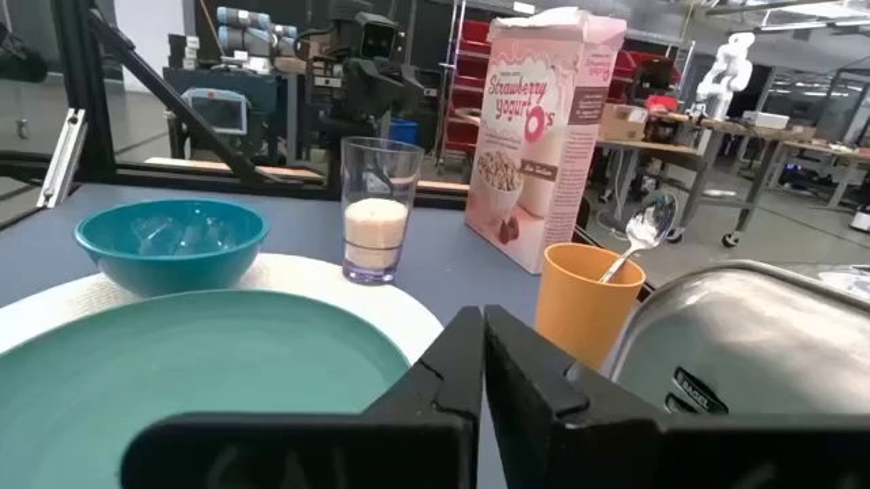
How distant is the silver spoon at (x=647, y=228) from the cup at (x=382, y=162)?
A. 37.2 inches
B. 18.8 inches
C. 9.5 inches
Answer:
C. 9.5 inches
Teleop here, how wide is the cup at (x=382, y=162) so I can set the jaws?
A. 1.3 inches
B. 2.7 inches
Answer:
B. 2.7 inches
How far does the pink carton at (x=558, y=46) lie from the point of view of this shot?
A. 42.6 inches
B. 13.0 inches
C. 19.3 inches
D. 28.7 inches
Answer:
C. 19.3 inches
How long is the cup at (x=382, y=162) please?
A. 6.0 inches
B. 3.2 inches
Answer:
A. 6.0 inches
What's the depth to the cup at (x=382, y=162)?
A. 45.6 inches
B. 27.4 inches
C. 16.4 inches
D. 76.0 inches
Answer:
C. 16.4 inches
If you measured straight from the box at (x=623, y=117) to the pink carton at (x=558, y=46) with a ruler, what would you get?
A. 225.2 inches
B. 60.1 inches
C. 116.3 inches
Answer:
C. 116.3 inches
